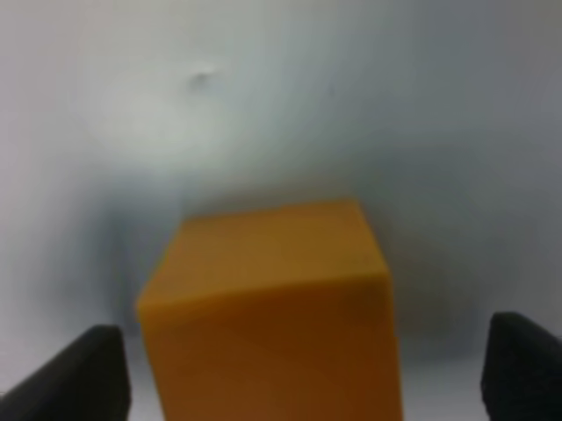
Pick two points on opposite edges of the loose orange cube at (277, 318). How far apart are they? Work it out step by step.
Actual size ≈ 4.1 cm
Endpoints: (142, 330), (392, 308)
Apparent size = √((392 − 142)² + (330 − 308)²) = 251 px
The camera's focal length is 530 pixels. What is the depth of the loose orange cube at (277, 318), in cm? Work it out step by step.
Distance = focal length × actual size / apparent size = 530 × 4.1 / 251 = 8.7 cm
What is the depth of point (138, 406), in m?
0.136
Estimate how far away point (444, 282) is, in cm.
12.7
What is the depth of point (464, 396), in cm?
13.2
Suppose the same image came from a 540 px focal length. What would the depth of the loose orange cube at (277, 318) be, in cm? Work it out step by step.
Distance = focal length × actual size / apparent size = 540 × 4.1 / 251 = 8.8 cm
